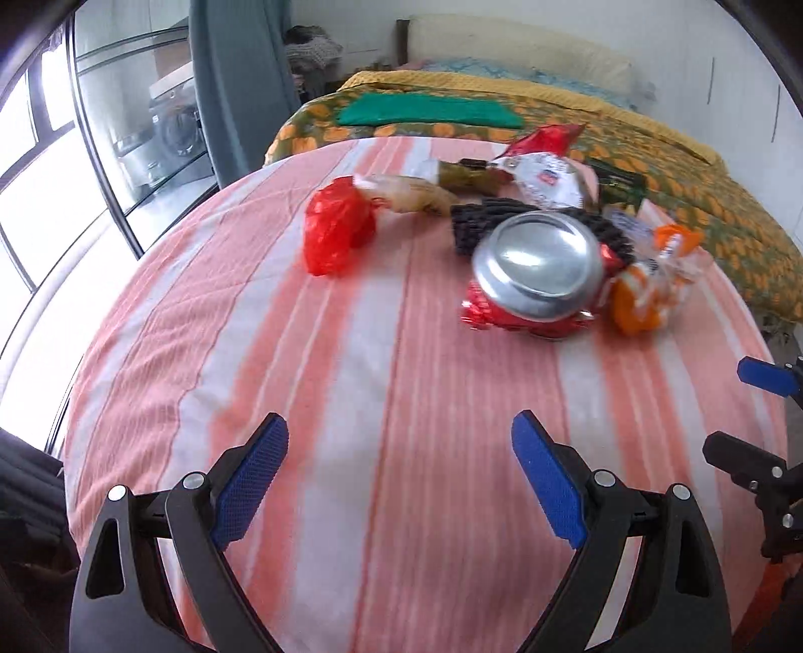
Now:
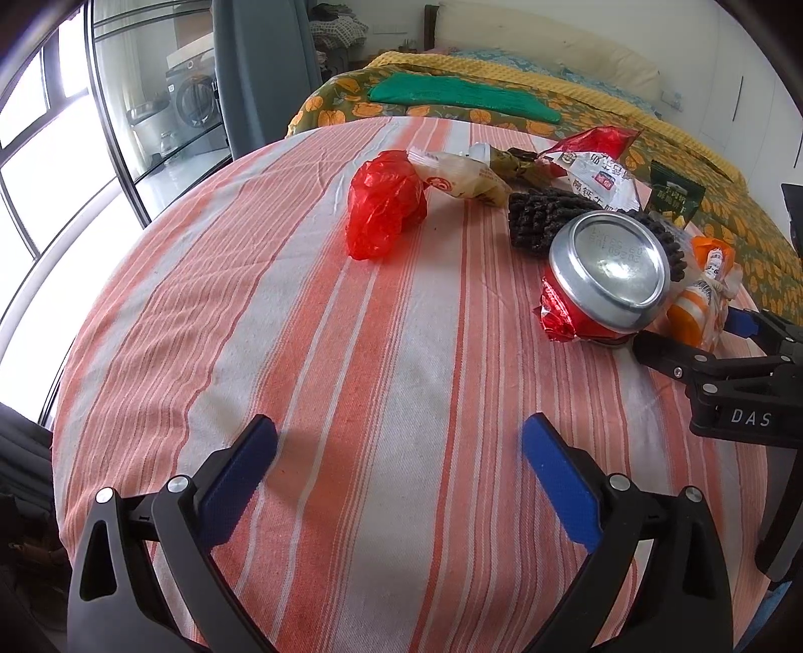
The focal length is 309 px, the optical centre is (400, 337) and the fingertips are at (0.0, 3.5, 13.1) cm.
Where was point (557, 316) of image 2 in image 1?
[475, 309]
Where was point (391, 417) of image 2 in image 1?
[338, 400]
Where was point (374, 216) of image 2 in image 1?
[324, 238]
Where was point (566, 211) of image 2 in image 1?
[494, 214]
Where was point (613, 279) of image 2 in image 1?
[529, 273]
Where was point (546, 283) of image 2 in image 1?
[470, 281]
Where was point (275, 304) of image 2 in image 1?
[249, 318]
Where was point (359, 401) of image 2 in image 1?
[313, 389]
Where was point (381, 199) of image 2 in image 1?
[328, 222]
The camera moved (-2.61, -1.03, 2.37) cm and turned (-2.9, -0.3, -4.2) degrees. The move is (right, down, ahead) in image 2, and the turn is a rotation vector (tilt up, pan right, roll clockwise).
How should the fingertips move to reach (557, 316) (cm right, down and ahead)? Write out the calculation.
Same point in image 1: (475, 309)
Lens distortion: too large to triangulate
Depth ≈ 11.5 cm
Right of the camera ≈ 6.5 cm
Down from the camera ≈ -0.9 cm
Offset = (right, down, depth) − fingertips = (6.5, -0.9, 11.5) − (0.0, 3.5, 13.1) = (6.5, -4.4, -1.6) cm
Between the fingers? no
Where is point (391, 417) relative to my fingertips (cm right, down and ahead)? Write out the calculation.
Same point in image 1: (338, 400)
Lens distortion: small
Corrected for the turn = (338, 400) rotated by (2.9, 0.3, 4.2) degrees = (336, 379)
Shift in x = 336 − 391 = -55 px
Pixels from centre = 336 − 400 = -64 px
Depth = (focal length × move right − pixels from centre × move ahead) / shift = (309 × (-2.61) − (-64) × 2.37) / (-55) = (-806.49 − (-151.68)) / (-55) = -654.81 / (-55) = 11.9 cm
Right of the camera = (x − centre x) × depth / focal length = (391 − 400) × 11.9 / 309 = -0.3 cm
Down from the camera = (y − centre y) × depth / focal length = (417 − 337) × 11.9 / 309 = 3.1 cm
Offset = (right, down, depth) − fingertips = (-0.3, 3.1, 11.9) − (0.0, 3.5, 13.1) = (-0.3, -0.4, -1.2) cm
Between the fingers? yes
